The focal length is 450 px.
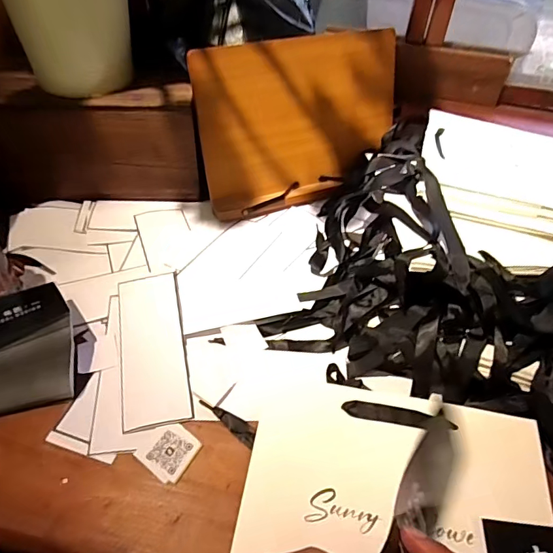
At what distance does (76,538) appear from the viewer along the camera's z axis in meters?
0.40

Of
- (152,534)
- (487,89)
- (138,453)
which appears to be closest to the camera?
(152,534)

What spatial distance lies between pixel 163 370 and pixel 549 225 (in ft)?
1.53

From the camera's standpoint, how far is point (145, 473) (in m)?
0.43

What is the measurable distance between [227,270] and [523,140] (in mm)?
501

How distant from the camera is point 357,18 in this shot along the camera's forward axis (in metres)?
0.86

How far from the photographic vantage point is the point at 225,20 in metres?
0.66

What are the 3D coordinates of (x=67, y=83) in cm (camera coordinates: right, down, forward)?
(-27.7, -25.6, 60.2)

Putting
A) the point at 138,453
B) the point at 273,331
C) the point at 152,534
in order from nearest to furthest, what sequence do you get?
the point at 152,534, the point at 138,453, the point at 273,331

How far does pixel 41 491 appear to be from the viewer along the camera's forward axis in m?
0.42

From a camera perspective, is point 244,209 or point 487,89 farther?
point 487,89

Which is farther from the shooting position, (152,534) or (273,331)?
(273,331)

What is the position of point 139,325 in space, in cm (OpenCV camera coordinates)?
(-16.4, 5.9, 54.3)

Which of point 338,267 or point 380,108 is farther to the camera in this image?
point 380,108

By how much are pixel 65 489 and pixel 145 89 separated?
1.658ft

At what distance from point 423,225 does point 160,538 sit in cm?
42.0

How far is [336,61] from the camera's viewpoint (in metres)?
0.67

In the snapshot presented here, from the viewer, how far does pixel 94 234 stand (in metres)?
0.64

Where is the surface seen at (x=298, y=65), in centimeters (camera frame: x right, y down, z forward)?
(3.2, -30.4, 65.4)

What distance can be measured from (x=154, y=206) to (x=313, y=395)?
1.285 feet

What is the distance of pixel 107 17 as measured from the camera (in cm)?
59.8

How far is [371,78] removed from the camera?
696mm

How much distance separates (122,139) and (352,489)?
538 mm
